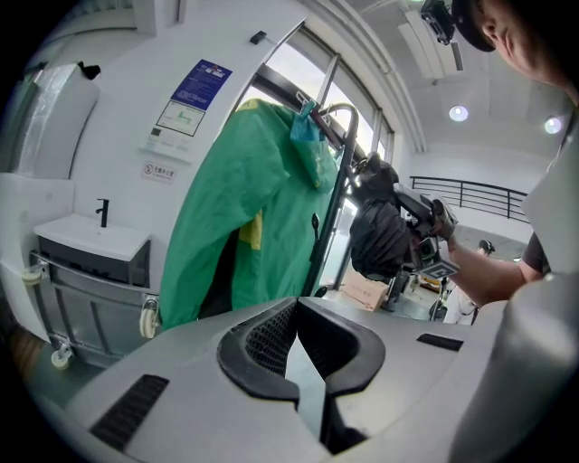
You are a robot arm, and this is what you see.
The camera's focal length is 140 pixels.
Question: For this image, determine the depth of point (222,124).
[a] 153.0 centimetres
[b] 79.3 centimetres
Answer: b

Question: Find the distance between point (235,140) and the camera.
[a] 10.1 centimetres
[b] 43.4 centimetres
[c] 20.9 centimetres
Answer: c

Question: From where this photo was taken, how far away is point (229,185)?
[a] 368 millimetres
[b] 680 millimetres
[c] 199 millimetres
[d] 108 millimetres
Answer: c

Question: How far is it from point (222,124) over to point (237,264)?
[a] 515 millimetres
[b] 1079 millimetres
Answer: b

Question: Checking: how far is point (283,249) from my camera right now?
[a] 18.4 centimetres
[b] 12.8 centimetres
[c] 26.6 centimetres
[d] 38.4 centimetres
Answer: d

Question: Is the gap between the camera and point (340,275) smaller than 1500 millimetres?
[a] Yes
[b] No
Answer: b

